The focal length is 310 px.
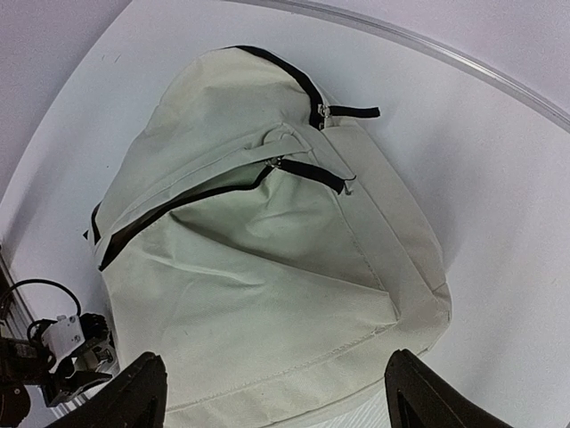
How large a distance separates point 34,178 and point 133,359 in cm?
52.4

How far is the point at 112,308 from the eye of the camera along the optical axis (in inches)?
10.28

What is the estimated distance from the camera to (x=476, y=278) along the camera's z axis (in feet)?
0.905

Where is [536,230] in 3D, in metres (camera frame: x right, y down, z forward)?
(0.295, 0.018, 0.265)

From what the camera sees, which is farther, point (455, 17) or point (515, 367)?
point (455, 17)

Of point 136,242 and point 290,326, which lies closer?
point 290,326

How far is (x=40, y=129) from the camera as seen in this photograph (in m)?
0.549

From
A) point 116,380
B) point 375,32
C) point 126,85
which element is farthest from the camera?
point 126,85

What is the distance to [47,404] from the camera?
251 millimetres

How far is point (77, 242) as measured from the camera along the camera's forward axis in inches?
16.90

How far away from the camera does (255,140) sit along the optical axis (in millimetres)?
227

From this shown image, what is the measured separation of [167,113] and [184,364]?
0.277 meters

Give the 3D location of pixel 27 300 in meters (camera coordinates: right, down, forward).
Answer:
(-0.488, 0.165, 0.442)

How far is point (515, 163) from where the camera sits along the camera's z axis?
0.944ft

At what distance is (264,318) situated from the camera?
0.611 feet

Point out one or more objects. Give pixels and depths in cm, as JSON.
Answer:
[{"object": "main zip", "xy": [289, 71], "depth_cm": 27.8}]

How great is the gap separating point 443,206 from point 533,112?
0.653ft

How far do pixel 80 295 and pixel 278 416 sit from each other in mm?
375
